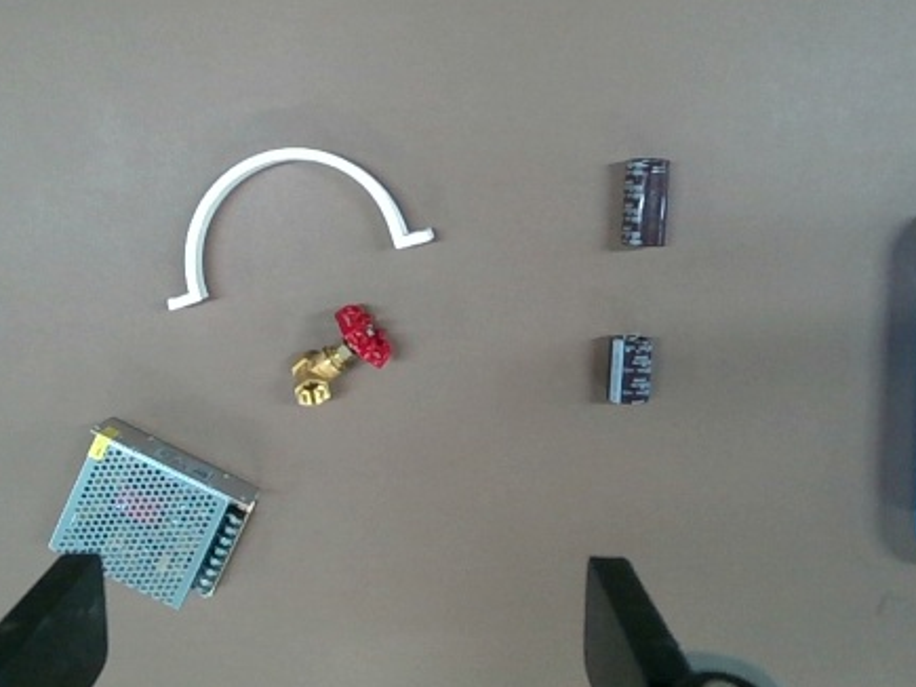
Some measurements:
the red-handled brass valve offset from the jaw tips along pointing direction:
42.6 centimetres
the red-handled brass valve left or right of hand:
Left
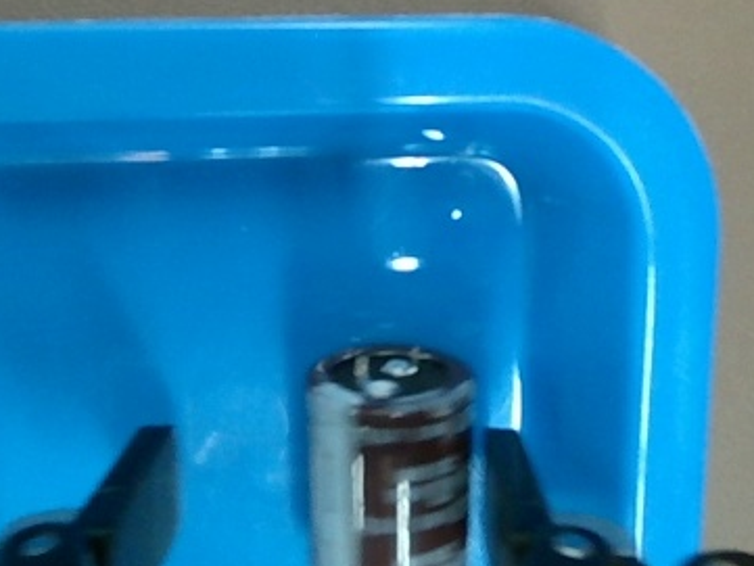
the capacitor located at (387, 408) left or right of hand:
Right
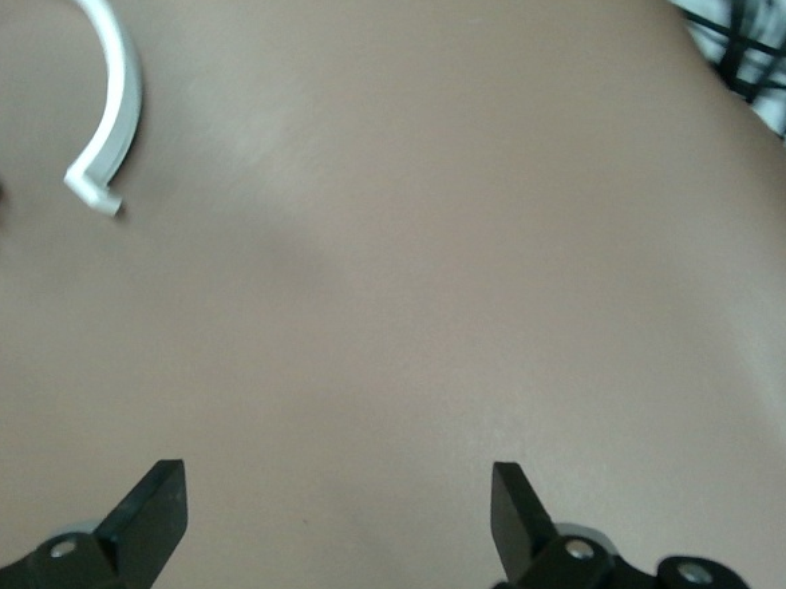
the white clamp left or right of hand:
Left
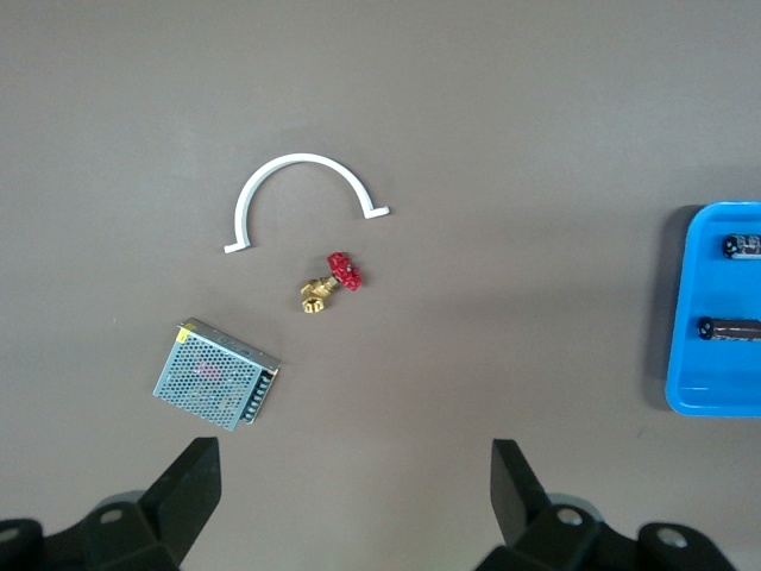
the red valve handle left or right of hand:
Left
